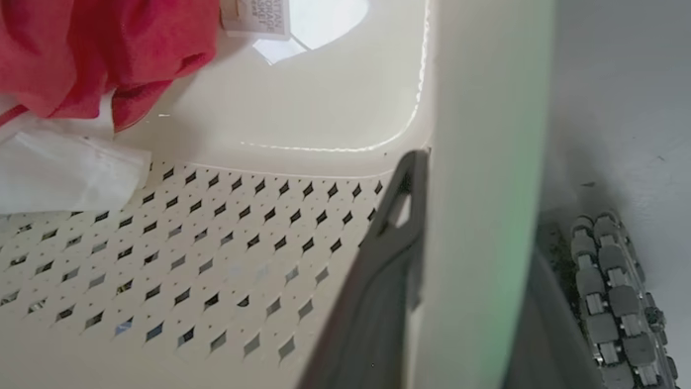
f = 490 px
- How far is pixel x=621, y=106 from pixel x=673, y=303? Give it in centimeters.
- about 24.3 cm
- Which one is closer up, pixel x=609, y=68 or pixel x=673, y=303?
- pixel x=609, y=68
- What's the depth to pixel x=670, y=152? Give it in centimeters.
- about 42.0 cm
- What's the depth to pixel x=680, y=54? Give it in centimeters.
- about 37.3 cm
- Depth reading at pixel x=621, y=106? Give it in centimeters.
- about 41.6 cm
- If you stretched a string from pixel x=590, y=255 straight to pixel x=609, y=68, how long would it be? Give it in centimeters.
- about 17.0 cm
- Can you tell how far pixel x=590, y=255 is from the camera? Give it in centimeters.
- about 39.4 cm
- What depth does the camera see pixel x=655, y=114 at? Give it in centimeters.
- about 40.7 cm
